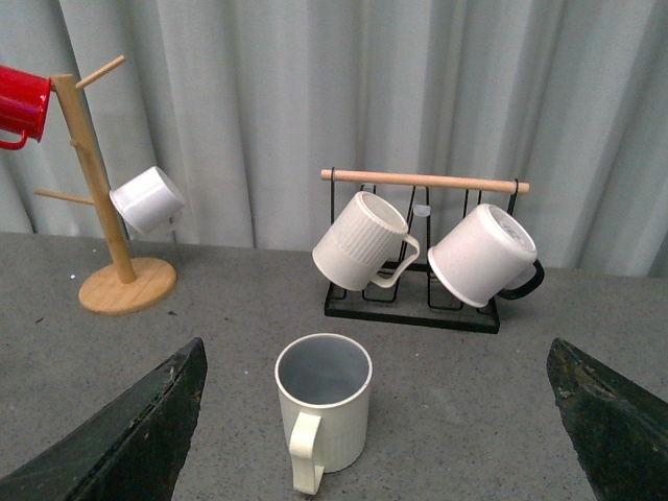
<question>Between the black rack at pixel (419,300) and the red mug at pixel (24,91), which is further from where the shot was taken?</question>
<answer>Looks like the black rack.</answer>
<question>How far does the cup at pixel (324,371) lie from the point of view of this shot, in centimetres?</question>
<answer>38.6 cm from the camera.</answer>
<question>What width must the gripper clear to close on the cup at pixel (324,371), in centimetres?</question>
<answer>6.8 cm, roughly.</answer>
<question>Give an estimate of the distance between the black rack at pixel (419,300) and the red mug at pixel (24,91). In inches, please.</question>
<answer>The distance is about 20.4 in.</answer>
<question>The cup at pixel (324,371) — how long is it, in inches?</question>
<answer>It measures roughly 4.7 in.</answer>
